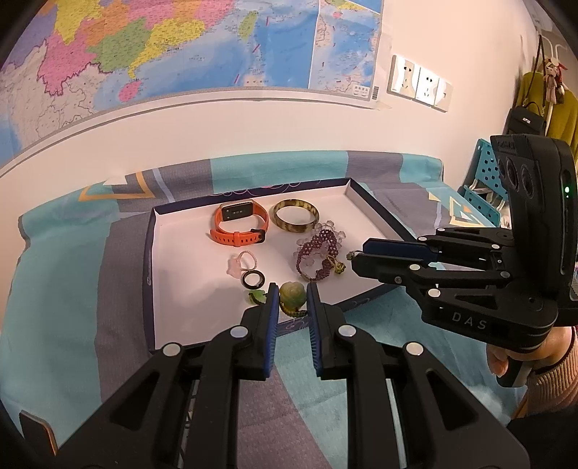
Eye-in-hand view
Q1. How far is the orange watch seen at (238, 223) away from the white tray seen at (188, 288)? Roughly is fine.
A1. Roughly 0.11 m in a straight line.

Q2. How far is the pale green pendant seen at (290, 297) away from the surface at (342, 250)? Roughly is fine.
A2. Roughly 0.16 m in a straight line.

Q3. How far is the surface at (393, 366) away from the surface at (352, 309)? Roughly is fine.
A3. Roughly 0.14 m in a straight line.

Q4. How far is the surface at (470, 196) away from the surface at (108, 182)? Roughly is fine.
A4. Roughly 1.11 m in a straight line.

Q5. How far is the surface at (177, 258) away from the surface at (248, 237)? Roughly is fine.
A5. Roughly 0.08 m in a straight line.

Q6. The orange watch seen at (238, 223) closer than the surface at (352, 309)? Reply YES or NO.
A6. NO

